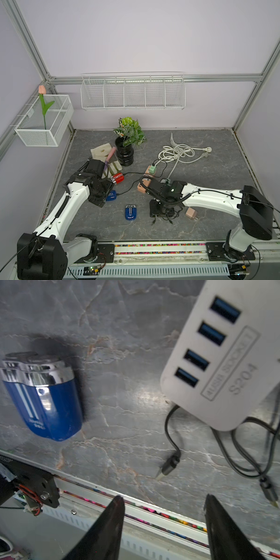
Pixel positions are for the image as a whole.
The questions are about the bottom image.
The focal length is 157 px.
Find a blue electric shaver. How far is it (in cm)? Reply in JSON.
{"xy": [42, 396], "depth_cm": 11.9}
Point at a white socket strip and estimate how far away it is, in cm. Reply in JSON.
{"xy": [265, 341], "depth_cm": 6.8}
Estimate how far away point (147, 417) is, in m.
0.138
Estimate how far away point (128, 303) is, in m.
0.104
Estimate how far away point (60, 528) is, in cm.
30.8
